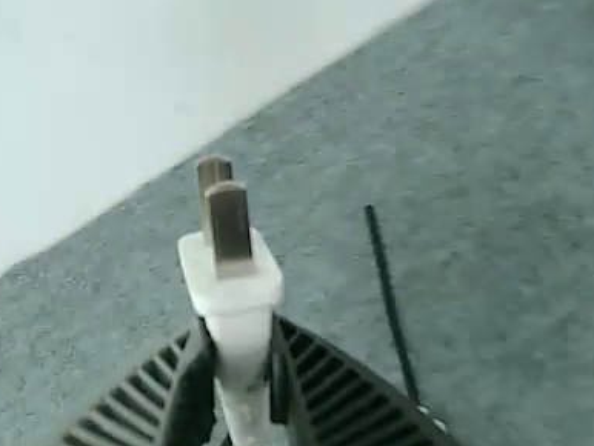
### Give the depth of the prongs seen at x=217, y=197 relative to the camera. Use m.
0.107 metres

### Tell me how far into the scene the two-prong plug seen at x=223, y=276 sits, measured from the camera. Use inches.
4.5 inches

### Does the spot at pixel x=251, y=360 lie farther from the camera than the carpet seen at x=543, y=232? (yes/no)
no

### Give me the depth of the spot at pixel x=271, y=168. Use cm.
46.8 centimetres

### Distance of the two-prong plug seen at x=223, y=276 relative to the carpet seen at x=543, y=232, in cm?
31.4 centimetres

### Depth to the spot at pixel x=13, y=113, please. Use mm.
396 millimetres

